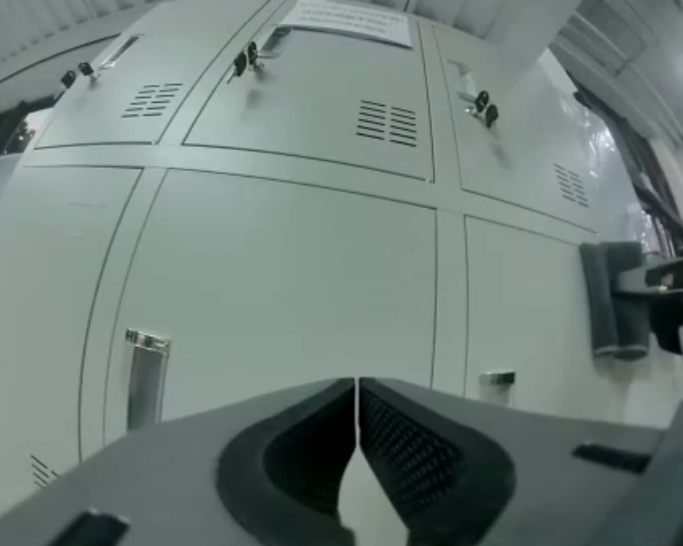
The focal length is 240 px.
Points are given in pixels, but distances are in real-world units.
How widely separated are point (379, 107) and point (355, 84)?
1.90 inches

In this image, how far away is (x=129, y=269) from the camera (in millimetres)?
171

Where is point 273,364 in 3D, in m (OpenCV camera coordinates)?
(-0.050, 0.067, 0.170)

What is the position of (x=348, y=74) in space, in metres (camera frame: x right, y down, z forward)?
(0.007, -0.251, 0.252)

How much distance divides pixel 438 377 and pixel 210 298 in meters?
0.190

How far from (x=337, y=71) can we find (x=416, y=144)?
5.79 inches

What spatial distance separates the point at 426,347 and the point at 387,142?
202 mm

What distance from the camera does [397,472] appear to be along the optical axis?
0.078 meters

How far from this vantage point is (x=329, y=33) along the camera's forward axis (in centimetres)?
27.6

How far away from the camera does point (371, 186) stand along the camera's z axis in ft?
0.702

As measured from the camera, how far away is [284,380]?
16.9 cm

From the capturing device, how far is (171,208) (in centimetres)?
18.7

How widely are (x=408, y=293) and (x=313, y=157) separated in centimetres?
15.3

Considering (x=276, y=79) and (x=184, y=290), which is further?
(x=276, y=79)

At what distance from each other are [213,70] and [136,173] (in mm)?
171

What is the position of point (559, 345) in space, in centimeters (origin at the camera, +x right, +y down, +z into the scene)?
(22.9, 8.1, 20.0)

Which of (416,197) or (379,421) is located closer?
(379,421)

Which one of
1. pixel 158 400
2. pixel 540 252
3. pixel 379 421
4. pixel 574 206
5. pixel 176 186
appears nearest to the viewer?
pixel 379 421

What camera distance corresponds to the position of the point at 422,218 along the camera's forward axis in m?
0.212

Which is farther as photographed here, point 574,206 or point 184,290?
point 574,206

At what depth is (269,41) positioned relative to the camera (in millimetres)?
257

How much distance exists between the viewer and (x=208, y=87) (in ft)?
0.738

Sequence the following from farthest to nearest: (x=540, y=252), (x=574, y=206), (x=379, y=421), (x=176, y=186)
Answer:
(x=574, y=206) > (x=540, y=252) > (x=176, y=186) > (x=379, y=421)
